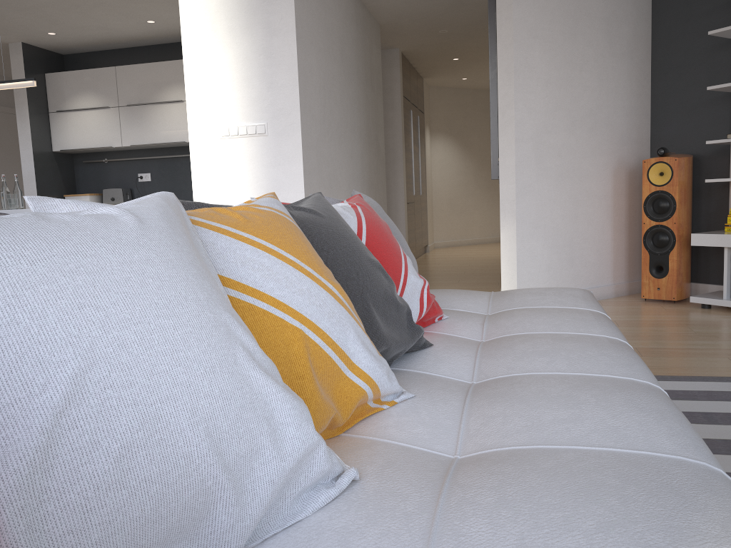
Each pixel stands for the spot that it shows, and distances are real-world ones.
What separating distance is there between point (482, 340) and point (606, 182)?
10.8ft

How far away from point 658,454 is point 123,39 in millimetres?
6614

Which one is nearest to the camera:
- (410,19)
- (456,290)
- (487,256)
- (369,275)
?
(369,275)

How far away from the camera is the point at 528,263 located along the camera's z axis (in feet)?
14.1

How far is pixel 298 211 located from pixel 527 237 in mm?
3096

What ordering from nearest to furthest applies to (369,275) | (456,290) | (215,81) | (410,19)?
(369,275)
(456,290)
(215,81)
(410,19)

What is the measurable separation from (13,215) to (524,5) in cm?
404

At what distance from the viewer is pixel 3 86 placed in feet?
15.5

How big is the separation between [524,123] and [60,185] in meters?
5.00

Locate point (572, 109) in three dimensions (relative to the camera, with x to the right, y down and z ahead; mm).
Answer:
(1436, -1143, 4398)

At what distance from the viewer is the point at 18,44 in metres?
6.24

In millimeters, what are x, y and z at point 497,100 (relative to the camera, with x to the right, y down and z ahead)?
(898, -1174, 4292)

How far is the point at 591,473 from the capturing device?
2.79ft

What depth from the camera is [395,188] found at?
7.37 m

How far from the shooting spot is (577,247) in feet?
14.9

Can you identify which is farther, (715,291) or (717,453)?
(715,291)

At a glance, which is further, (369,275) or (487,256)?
(487,256)

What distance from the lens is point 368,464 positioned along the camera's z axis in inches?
35.7

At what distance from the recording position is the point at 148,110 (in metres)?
6.31

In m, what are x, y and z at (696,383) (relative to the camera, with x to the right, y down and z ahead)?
(1.35, 0.45, 2.58)

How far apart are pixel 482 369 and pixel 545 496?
2.29ft

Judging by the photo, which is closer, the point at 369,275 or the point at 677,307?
the point at 369,275

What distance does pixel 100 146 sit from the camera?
6.49 m
